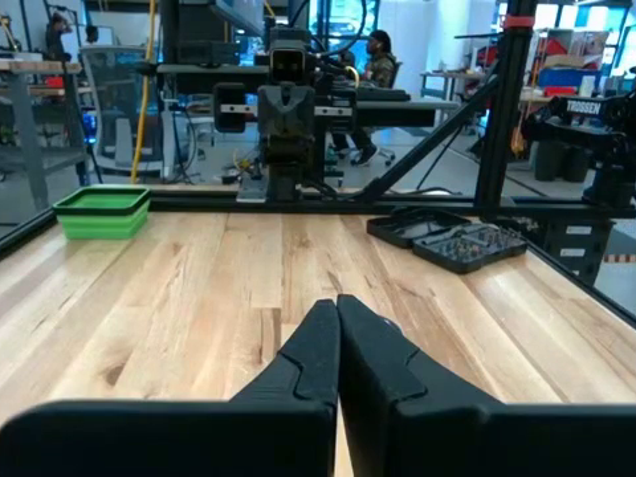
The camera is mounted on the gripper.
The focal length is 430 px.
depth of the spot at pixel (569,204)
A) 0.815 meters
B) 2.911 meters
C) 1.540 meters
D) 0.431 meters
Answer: A) 0.815 meters
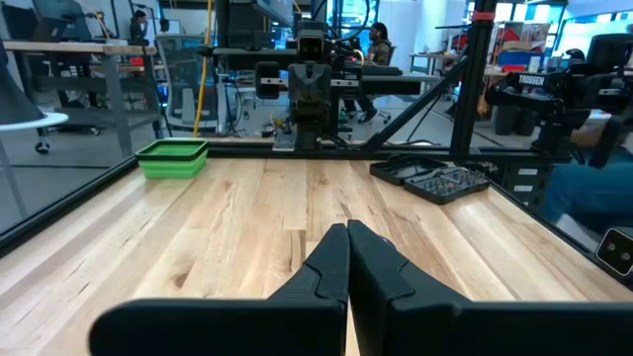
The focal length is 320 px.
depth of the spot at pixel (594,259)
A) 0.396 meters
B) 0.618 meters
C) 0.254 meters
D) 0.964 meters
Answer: A) 0.396 meters
